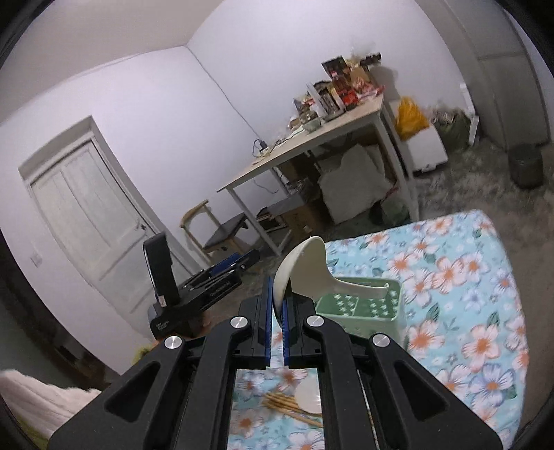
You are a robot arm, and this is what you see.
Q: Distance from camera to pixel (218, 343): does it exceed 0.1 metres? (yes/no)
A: no
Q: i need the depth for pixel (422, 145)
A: About 1.28 metres.
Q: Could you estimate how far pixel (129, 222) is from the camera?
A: It's 1.62 metres away.
